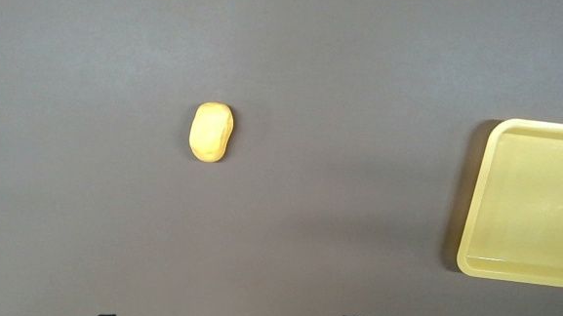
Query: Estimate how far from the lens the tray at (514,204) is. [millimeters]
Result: About 616mm
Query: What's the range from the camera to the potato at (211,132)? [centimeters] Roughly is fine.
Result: About 57cm
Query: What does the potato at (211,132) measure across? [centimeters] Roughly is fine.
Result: About 6cm
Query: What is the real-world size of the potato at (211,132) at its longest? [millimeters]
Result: About 96mm
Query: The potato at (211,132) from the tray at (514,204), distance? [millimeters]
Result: About 507mm
